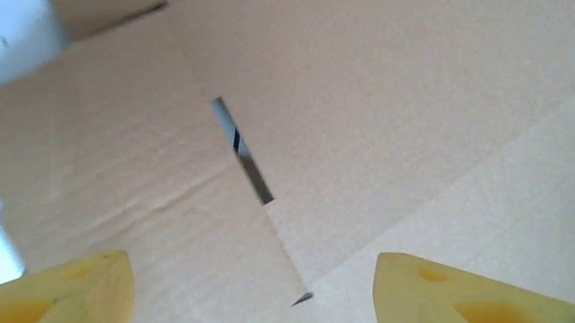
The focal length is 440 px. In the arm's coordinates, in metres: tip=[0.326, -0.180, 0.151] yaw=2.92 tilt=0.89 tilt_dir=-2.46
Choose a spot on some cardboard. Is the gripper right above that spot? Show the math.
Cardboard: at (420, 101)
Where the gripper would land: (75, 234)
Error right in the picture ≈ 0.188 m
Error up in the picture ≈ 0.076 m
Picture right, in the arm's axes = (cos(yaw), sin(yaw)) = (cos(2.92), sin(2.92)) = (-0.976, 0.220)
Picture up, in the arm's axes = (-sin(yaw), cos(yaw)) = (-0.220, -0.976)
Move = error right × picture right + error up × picture up = 0.188 × (-0.976, 0.220) + 0.076 × (-0.220, -0.976) = (-0.200, -0.033) m
New position = tip + move = (0.326, -0.180) + (-0.200, -0.033) = (0.126, -0.213) m
Distance to move = √((-0.200)² + (-0.033)²) = 0.203 m
Lined up (within 0.02 m)? 0.203 ≥ 0.02, so no
